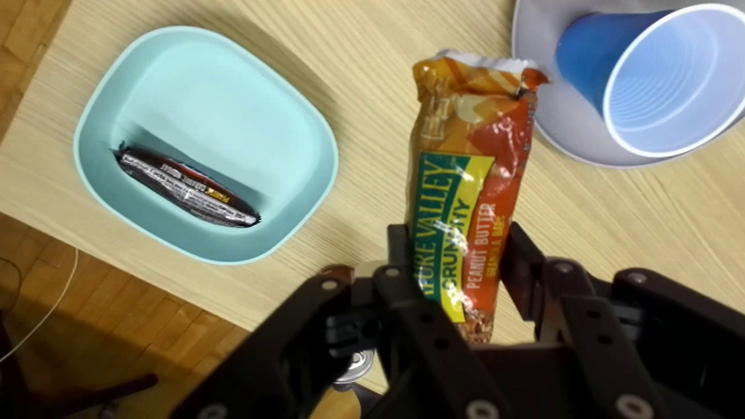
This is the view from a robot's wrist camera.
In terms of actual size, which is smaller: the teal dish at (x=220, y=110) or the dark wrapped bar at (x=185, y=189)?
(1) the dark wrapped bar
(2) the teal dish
1
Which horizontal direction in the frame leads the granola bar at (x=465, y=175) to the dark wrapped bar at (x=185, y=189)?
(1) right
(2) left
2
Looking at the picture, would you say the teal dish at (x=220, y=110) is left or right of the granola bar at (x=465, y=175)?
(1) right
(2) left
2
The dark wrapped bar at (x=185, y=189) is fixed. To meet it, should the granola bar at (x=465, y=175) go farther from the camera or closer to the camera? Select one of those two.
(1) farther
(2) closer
1
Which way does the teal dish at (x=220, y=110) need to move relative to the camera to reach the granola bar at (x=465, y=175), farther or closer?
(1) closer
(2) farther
1
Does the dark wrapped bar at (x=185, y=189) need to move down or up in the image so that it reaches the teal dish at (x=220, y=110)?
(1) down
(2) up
2
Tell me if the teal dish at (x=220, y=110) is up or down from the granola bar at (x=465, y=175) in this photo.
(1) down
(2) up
2
